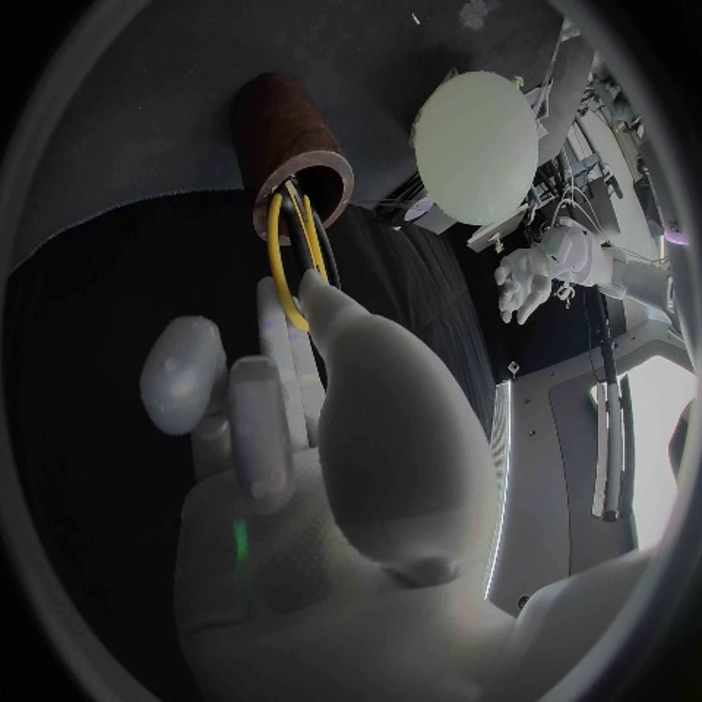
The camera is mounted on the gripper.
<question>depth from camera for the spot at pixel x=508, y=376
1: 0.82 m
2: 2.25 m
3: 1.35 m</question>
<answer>2: 2.25 m</answer>
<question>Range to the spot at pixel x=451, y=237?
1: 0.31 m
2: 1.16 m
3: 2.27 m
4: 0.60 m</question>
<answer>3: 2.27 m</answer>
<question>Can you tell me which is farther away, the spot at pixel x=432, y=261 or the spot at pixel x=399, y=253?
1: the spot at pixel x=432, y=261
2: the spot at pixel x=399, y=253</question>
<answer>1: the spot at pixel x=432, y=261</answer>
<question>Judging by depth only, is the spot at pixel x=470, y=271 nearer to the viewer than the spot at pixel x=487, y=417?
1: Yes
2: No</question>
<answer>2: No</answer>
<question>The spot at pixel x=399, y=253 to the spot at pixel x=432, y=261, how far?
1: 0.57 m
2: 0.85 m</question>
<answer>1: 0.57 m</answer>
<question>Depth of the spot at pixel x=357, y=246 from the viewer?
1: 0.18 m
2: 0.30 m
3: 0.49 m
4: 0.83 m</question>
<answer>4: 0.83 m</answer>
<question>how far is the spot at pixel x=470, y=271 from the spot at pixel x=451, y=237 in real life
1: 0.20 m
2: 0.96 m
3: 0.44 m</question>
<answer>3: 0.44 m</answer>
